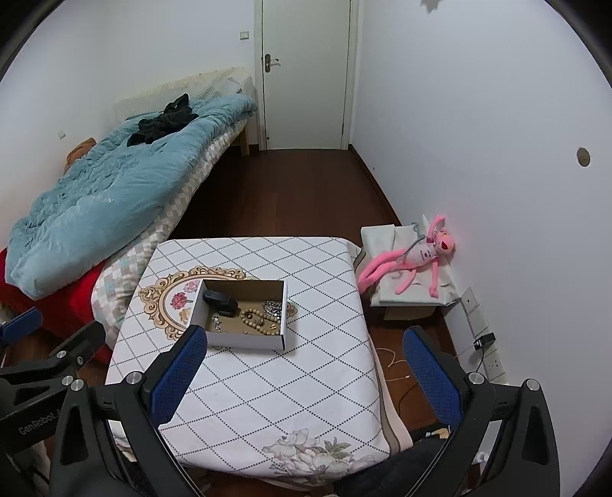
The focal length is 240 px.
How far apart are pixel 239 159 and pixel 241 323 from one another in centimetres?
204.1

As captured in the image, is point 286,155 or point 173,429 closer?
point 173,429

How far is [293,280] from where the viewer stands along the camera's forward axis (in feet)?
1.81

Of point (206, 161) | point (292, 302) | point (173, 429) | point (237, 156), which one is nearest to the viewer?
point (173, 429)

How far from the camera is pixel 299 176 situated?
6.047 feet

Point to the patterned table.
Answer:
(267, 382)

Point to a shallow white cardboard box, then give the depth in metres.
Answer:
[244,340], 0.401 metres

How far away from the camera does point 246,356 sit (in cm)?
42.0

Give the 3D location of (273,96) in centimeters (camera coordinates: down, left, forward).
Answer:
(-155.7, 29.2, 184.4)

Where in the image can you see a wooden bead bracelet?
[254,320]

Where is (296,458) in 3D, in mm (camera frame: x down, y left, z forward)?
(328, 13, 287)

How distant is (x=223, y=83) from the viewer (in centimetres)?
157.8

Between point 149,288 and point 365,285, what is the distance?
2.362 ft

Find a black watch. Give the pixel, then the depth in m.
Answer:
(220,300), 0.449 m

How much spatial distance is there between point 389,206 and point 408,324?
2.692ft

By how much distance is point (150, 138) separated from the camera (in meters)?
1.18

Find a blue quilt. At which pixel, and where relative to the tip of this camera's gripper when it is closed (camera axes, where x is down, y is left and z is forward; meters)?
(114, 191), offset (-0.256, 0.610, 0.424)

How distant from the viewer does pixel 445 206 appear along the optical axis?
2.726 ft

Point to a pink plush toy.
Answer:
(416, 260)

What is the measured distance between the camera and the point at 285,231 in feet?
4.50

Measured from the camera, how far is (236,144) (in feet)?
7.17

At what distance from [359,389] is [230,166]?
6.894 ft

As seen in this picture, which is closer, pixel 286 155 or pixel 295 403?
pixel 295 403
